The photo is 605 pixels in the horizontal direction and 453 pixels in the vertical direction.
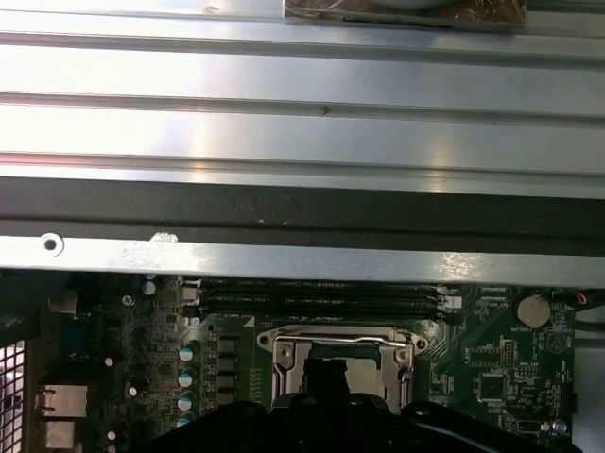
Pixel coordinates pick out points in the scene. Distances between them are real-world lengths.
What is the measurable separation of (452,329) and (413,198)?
7.03 inches

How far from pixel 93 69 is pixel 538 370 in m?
0.344

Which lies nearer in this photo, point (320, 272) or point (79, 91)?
point (320, 272)

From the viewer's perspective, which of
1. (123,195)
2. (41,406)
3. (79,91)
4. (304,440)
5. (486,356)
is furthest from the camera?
(79,91)

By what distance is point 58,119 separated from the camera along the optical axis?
249mm

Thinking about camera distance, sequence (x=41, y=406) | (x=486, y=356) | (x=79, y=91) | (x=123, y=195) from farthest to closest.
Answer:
1. (x=79, y=91)
2. (x=486, y=356)
3. (x=41, y=406)
4. (x=123, y=195)

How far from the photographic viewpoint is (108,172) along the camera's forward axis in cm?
25.2

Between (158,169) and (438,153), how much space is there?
0.191 m

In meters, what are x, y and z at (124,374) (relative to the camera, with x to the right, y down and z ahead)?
(-0.105, 0.086, 0.222)

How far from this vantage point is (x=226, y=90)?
0.251m

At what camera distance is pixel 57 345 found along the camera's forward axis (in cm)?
20.7

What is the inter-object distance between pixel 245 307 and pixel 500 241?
0.557ft

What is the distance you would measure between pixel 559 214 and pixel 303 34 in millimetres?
222

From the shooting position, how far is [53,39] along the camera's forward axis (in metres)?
0.246

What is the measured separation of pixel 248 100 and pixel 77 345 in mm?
185

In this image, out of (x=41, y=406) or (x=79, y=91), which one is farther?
(x=79, y=91)

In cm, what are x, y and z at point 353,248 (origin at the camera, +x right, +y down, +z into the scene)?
(1.1, 0.4, 7.6)

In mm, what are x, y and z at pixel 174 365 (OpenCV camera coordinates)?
(-75, 81, 223)

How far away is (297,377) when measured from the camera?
0.216 meters

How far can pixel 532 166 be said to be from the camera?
25.8 centimetres

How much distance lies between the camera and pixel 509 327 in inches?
8.93

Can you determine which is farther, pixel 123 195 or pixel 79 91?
pixel 79 91

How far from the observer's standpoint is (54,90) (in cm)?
24.7
